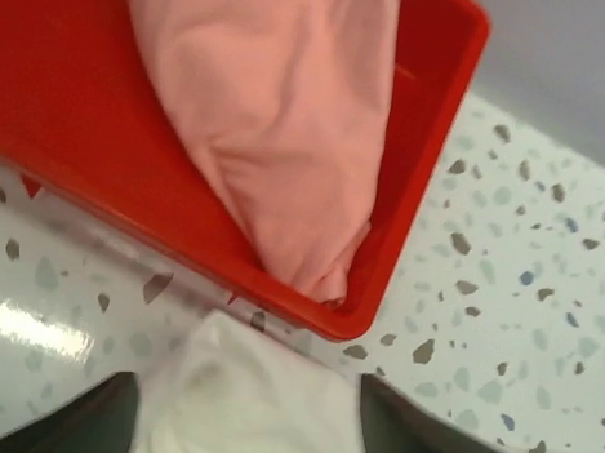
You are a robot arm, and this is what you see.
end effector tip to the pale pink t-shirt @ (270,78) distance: 0.239 metres
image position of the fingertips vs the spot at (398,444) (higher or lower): higher
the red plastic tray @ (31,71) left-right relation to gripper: left
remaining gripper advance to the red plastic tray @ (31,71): 0.268 metres
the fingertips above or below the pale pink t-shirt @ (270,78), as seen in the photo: below
